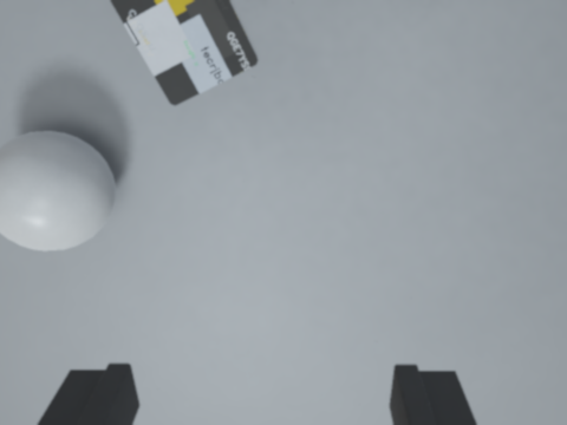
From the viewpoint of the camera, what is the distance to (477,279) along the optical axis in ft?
0.946

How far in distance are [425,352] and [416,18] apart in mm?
219

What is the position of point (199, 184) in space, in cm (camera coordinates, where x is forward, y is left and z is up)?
(26.5, 5.0, 1.6)

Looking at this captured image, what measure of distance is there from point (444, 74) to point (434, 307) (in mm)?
151

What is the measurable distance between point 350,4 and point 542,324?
245 millimetres

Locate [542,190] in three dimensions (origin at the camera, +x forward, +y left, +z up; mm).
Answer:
(263, -155, 13)

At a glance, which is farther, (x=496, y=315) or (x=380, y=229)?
(x=496, y=315)

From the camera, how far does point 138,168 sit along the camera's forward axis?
26.2 cm

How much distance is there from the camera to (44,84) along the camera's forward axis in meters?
0.244

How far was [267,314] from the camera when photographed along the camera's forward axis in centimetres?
30.2

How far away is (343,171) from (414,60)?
71 millimetres

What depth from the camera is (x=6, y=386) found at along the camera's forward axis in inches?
13.05

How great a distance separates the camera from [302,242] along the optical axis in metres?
0.280

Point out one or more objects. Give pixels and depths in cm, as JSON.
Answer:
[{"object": "card", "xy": [188, 43], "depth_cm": 23.3}, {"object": "ball", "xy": [47, 190], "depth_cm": 20.7}]

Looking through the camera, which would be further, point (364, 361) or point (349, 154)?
point (364, 361)

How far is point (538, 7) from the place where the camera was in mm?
223

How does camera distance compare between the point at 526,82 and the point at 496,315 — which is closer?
the point at 526,82

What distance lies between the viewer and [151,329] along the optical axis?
0.309 meters
